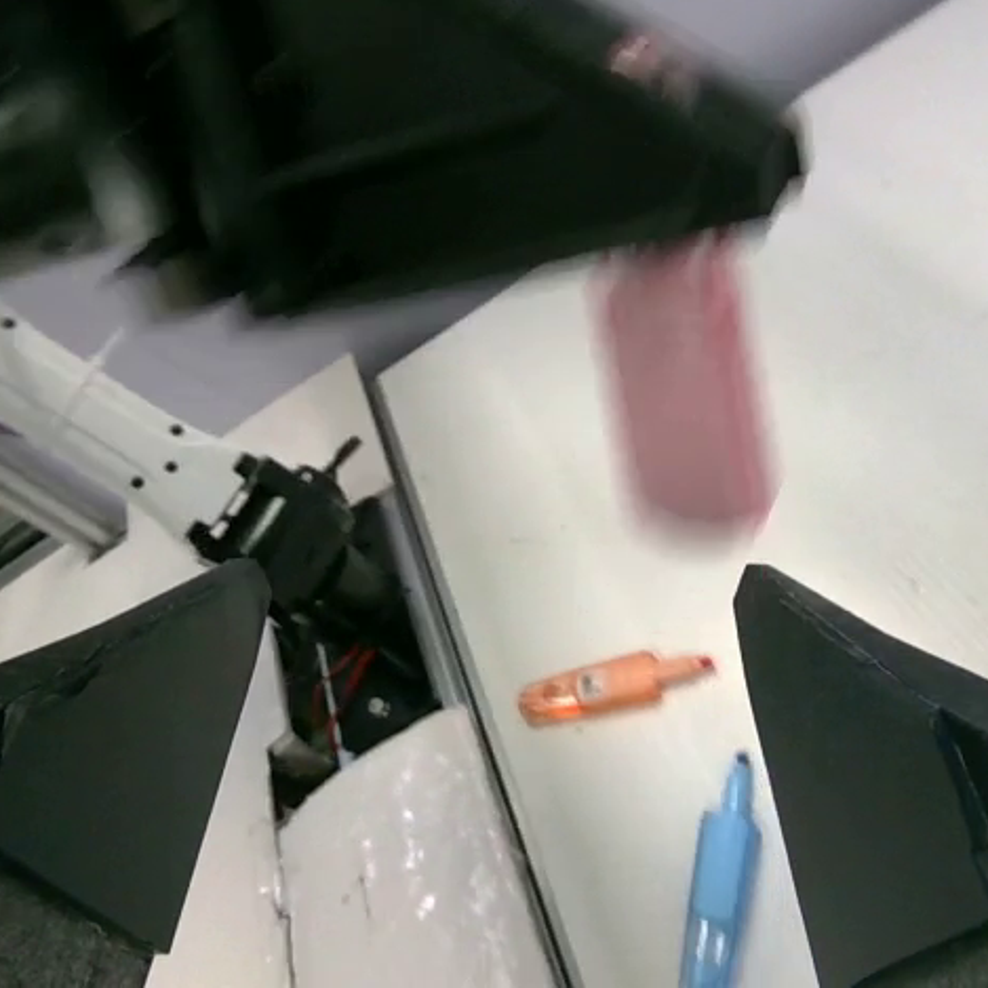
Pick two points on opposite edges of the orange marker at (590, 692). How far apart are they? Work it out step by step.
Actual span ≈ 11.0 cm
Edge pixels: (523, 712), (710, 659)
Apparent span = √((710 - 523)² + (712 - 659)²) = 194 px
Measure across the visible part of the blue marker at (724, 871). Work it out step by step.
Actual span ≈ 2.4 cm
Edge pixels: (695, 867), (749, 876)
Apparent span = √((749 - 695)² + (876 - 867)²) = 55 px
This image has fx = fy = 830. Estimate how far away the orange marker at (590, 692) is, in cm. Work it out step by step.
Depth = focal length · actual span / apparent span = 830 · 11.0 / 194 = 47.1 cm
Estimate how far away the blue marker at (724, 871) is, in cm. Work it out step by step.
Depth = focal length · actual span / apparent span = 830 · 2.4 / 55 = 36.2 cm
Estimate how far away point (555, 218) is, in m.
0.132
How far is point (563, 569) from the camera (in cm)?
52.9
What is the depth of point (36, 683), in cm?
8.8
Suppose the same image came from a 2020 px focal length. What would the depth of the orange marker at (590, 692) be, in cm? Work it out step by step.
Depth = focal length · actual span / apparent span = 2020 · 11.0 / 194 = 114.5 cm
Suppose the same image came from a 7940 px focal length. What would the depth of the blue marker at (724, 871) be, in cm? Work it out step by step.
Depth = focal length · actual span / apparent span = 7940 · 2.4 / 55 = 346.5 cm
